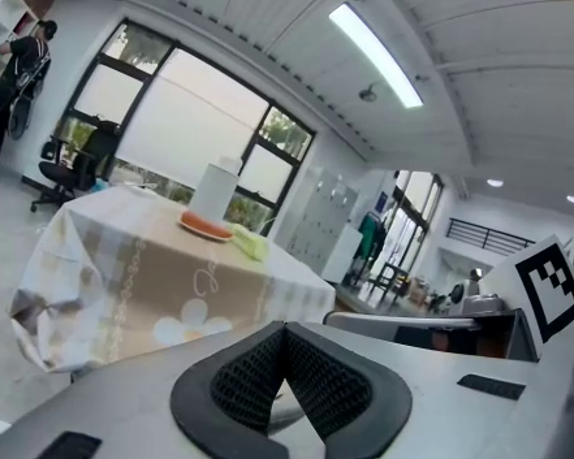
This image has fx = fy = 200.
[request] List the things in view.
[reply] In view are gripper fingers, a table with a patterned cloth, a white roll, a reddish plate-like item, a greenish-yellow cloth, an office chair, lockers, windows, a ceiling light, a person and a black-and-white marker.
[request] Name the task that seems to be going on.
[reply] Possibly tabletop object handling
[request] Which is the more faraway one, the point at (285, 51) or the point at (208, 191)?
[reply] For the point at (285, 51) versus the point at (208, 191), the deeper object is the point at (285, 51).
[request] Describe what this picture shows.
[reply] A tilted wide-angle view from a gripper shows its dark padded fingers in front of a cloth-covered table in a bright room with large windows and a person at the far left.
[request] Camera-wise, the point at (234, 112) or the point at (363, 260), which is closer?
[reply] Comparing how far the point at (234, 112) and the point at (363, 260) are from the camera, the nearer is the point at (234, 112).
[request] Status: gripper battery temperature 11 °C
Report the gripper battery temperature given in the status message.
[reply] The gripper battery temperature is 11 °C.
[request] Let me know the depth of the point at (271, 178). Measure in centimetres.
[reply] From the viewpoint of this photo, the point at (271, 178) is 315 centimetres away.
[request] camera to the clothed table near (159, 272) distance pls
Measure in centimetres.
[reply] Measured from the camera, the clothed table near (159, 272) is 35 centimetres away.
